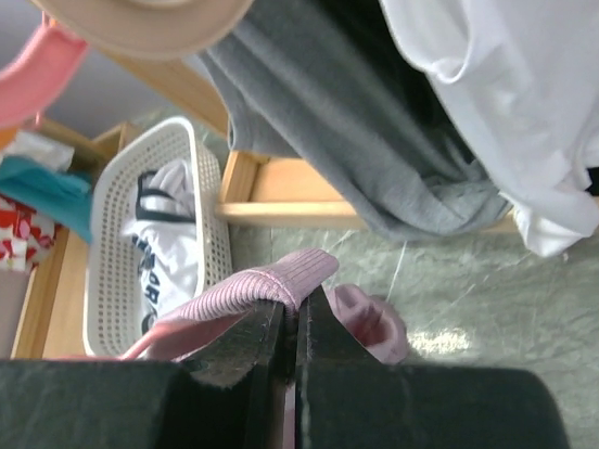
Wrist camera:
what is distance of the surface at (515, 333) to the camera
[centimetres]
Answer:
38.1 cm
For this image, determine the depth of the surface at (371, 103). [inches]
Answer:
13.7 in
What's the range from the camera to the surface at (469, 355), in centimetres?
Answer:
39.7 cm
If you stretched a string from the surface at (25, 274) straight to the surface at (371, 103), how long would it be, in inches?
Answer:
31.6 in
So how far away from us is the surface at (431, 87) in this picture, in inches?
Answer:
11.2 in
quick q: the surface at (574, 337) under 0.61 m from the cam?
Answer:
Yes
